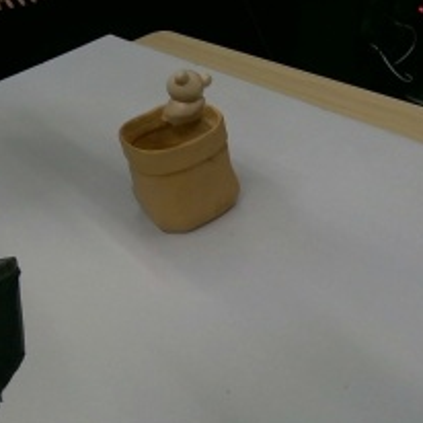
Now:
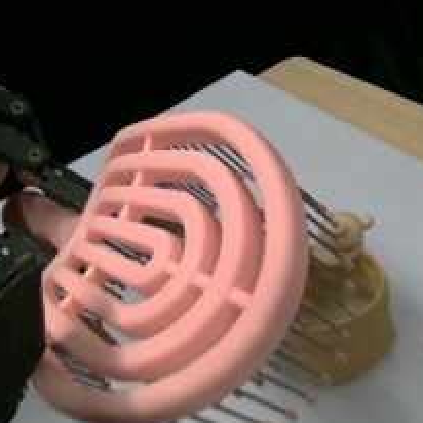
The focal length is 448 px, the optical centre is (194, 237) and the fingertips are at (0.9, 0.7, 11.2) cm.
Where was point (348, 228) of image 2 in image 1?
[188, 78]
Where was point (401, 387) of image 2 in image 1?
[249, 231]
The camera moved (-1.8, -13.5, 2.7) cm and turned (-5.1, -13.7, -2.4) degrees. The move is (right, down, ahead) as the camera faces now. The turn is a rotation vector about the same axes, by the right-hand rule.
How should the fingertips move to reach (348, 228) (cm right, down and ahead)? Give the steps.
Match in image 1: (188, 78)
Lens distortion: small
With the camera's turn undone = (188, 78) rotated by (5.1, 13.7, 2.4) degrees = (307, 28)
Parallax in y = 28 − 228 = -200 px
Pixels from centre = 28 − 237 = -209 px
Depth = (focal length × move down − pixels from centre × move ahead) ÷ parallax = (448 × (-13.5) − (-209) × 2.7) ÷ (-200) = (-6048 − (-564.3)) ÷ (-200) = -5483.7 ÷ (-200) = 27.4 cm
Right of the camera = (x − centre x) × depth ÷ focal length = (348 − 194) × 27.4 ÷ 448 = 9.4 cm
Down from the camera = (y − centre y) × depth ÷ focal length = (228 − 237) × 27.4 ÷ 448 = -0.6 cm
Offset = (right, down, depth) − fingertips = (9.4, -0.6, 27.4) − (0.9, 0.7, 11.2) = (8.5, -1.3, 16.2) cm
Between the fingers? no
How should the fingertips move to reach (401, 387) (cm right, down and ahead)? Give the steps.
Match in image 1: (249, 231)
Lens distortion: small
With the camera's turn undone = (249, 231) rotated by (5.1, 13.7, 2.4) degrees = (365, 194)
Parallax in y = 194 − 387 = -193 px
Pixels from centre = 194 − 237 = -43 px
Depth = (focal length × move down − pixels from centre × move ahead) ÷ parallax = (448 × (-13.5) − (-43) × 2.7) ÷ (-193) = (-6048 − (-116.1)) ÷ (-193) = -5931.9 ÷ (-193) = 30.7 cm
Right of the camera = (x − centre x) × depth ÷ focal length = (401 − 194) × 30.7 ÷ 448 = 14.2 cm
Down from the camera = (y − centre y) × depth ÷ focal length = (387 − 237) × 30.7 ÷ 448 = 10.3 cm
Offset = (right, down, depth) − fingertips = (14.2, 10.3, 30.7) − (0.9, 0.7, 11.2) = (13.3, 9.6, 19.5) cm
Between the fingers? no
